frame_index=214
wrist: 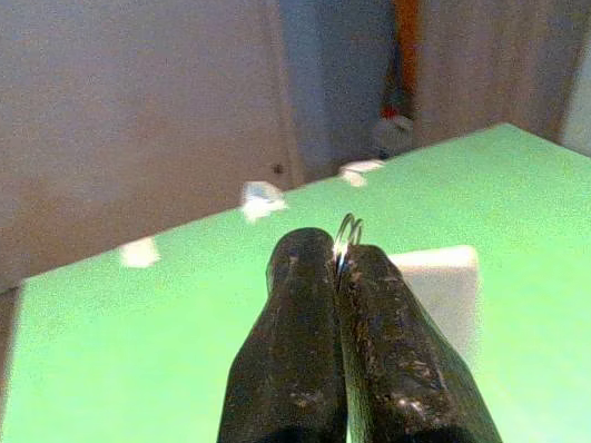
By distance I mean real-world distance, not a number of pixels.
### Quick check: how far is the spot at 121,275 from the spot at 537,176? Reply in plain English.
The 3D distance between the spot at 121,275 and the spot at 537,176 comes to 45 cm.

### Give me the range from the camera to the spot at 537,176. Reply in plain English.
By my estimate, the spot at 537,176 is 49 cm from the camera.

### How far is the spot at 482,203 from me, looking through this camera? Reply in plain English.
The camera sees the spot at 482,203 at a depth of 46 cm.

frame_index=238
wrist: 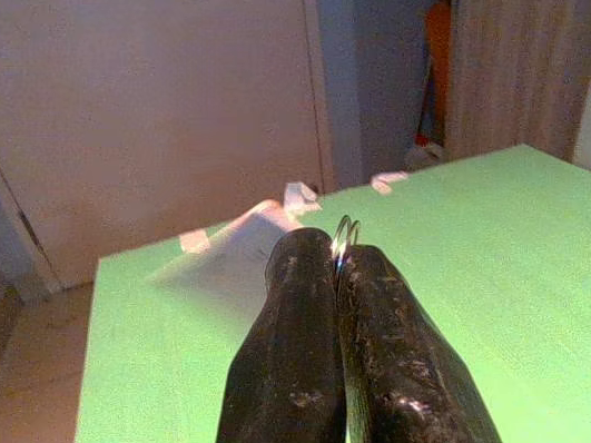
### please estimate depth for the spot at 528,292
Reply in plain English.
From the viewpoint of this photo, the spot at 528,292 is 40 cm away.

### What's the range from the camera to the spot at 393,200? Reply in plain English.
In this image, the depth of the spot at 393,200 is roughly 57 cm.

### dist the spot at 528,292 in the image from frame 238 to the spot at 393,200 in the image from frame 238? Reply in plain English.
The straight-line distance between the spot at 528,292 in the image from frame 238 and the spot at 393,200 in the image from frame 238 is 21 cm.

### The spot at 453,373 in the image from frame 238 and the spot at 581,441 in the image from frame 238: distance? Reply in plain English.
The spot at 581,441 in the image from frame 238 lies at a distance from the spot at 453,373 in the image from frame 238 of about 30 cm.

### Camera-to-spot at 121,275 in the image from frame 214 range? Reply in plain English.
The spot at 121,275 in the image from frame 214 lies at roughly 44 cm from the camera.

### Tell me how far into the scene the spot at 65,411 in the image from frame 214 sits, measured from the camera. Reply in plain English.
In camera coordinates, the spot at 65,411 in the image from frame 214 has a depth of 32 cm.

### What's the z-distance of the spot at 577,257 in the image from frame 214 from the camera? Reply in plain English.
Along the camera's viewing axis, the spot at 577,257 in the image from frame 214 is 38 cm out.

